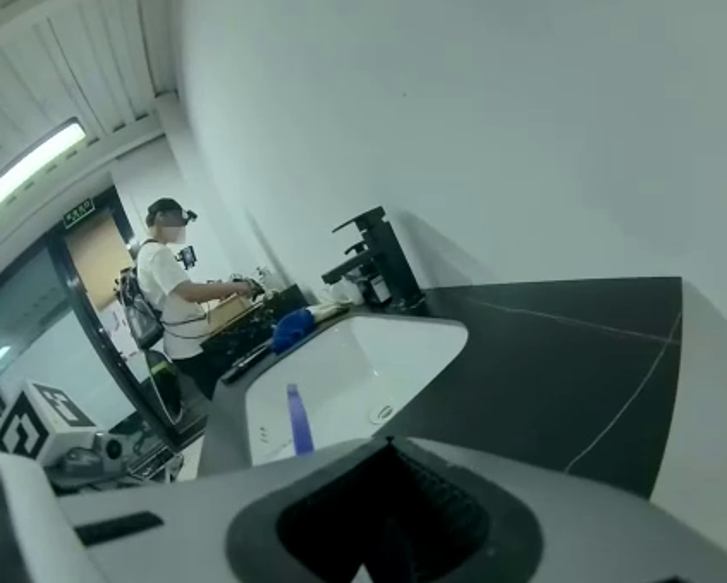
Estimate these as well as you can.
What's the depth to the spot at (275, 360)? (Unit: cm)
58.6 cm
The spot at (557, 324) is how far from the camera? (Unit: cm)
20.5 cm
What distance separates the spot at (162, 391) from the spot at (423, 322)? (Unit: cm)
154.7 cm
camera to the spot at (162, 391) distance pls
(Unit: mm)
1205 mm
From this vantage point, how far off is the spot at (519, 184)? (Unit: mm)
266 mm
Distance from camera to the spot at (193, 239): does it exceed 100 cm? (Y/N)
Y
